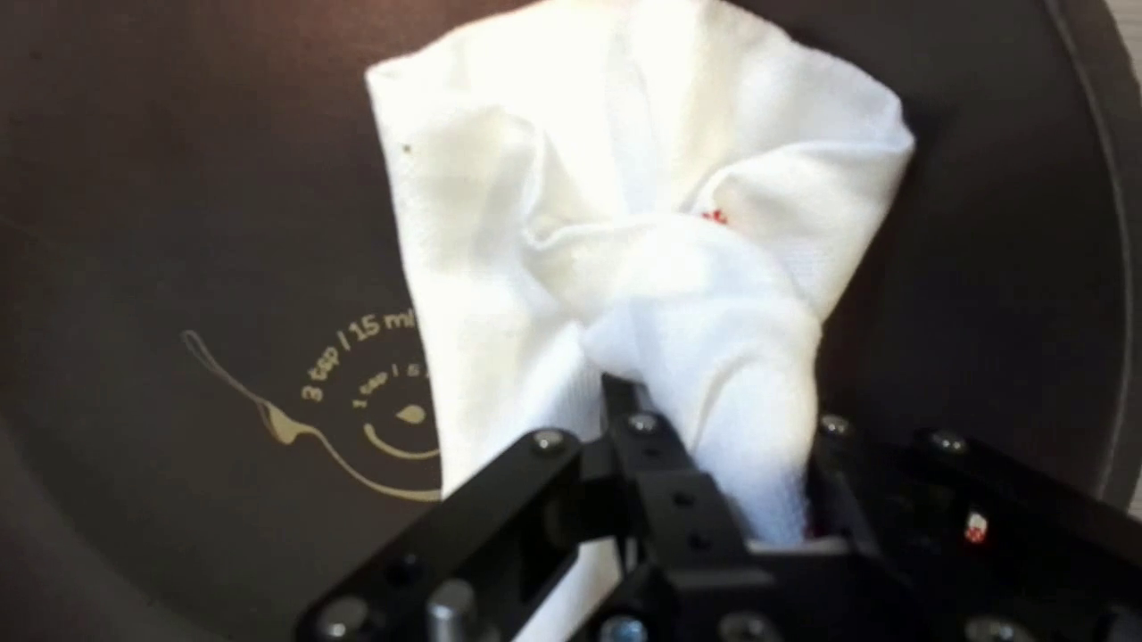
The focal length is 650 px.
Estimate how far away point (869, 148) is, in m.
0.148
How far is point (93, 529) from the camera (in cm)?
20.7
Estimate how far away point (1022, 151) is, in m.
0.162
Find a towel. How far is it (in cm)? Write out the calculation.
Location: (648, 159)
Opposite edges: (396, 219), (844, 286)
Span in pixels = sqrt((844 - 396)^2 + (286 - 219)^2) = 453 px
Real span ≈ 10.7 cm
Depth = focal length * real span / span in pixels = 650 * 10.7 / 453 = 15.4 cm
